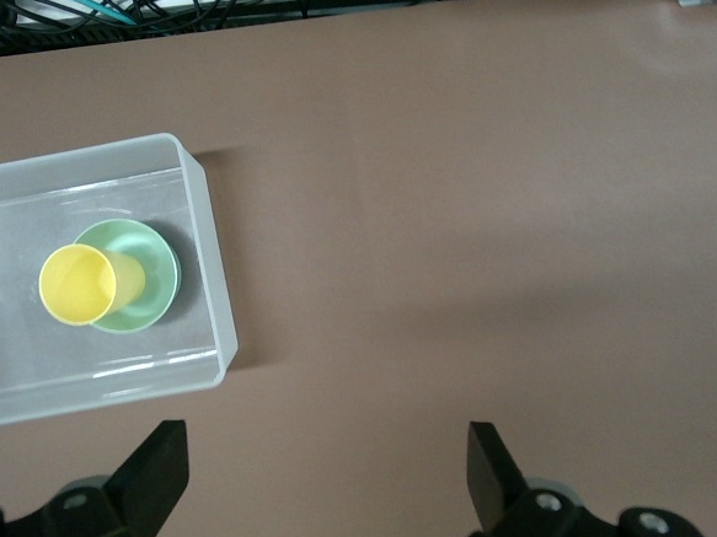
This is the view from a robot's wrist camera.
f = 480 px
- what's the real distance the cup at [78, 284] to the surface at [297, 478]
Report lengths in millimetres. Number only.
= 323
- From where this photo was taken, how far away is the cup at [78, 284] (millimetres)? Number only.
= 491
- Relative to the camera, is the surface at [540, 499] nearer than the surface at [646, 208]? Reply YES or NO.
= YES
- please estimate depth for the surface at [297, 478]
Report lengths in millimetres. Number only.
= 552
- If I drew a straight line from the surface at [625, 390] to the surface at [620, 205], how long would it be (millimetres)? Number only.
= 215
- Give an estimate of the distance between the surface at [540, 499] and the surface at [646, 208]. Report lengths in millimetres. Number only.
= 544
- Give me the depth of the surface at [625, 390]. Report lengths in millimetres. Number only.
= 554
